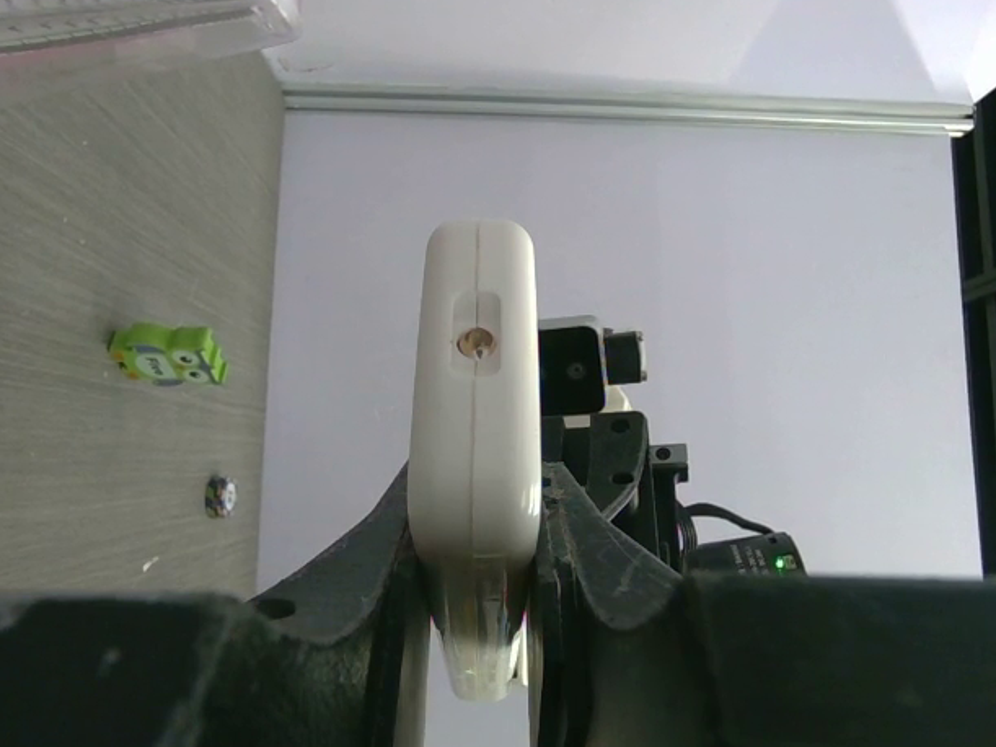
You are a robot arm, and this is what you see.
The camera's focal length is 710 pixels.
what length is the green toy
In m, please. Answer in JSON.
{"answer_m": 0.074}

Quick one: depth of the green toy, in m? Answer in JSON.
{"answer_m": 0.488}

